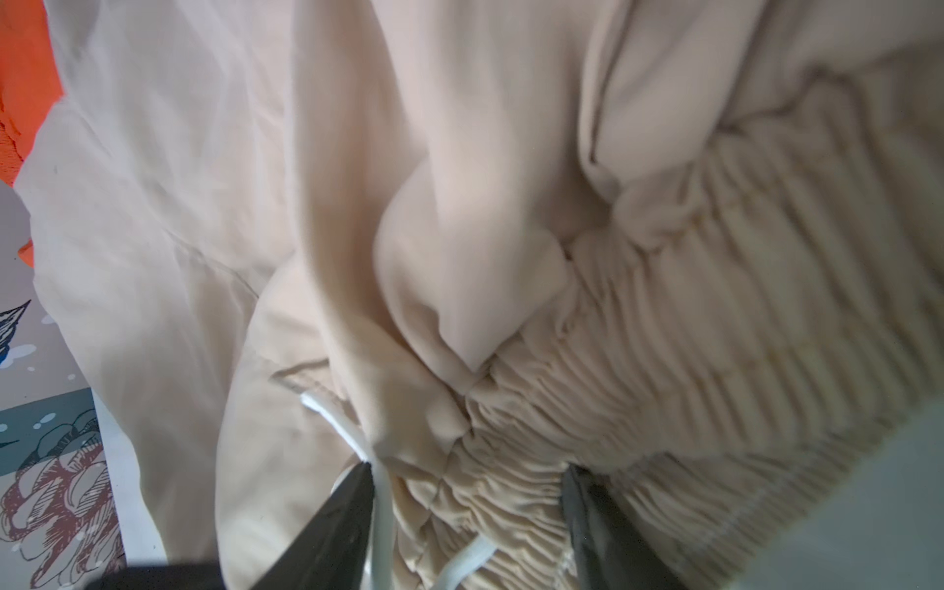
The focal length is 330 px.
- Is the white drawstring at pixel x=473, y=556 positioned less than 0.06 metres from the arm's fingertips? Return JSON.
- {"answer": true}
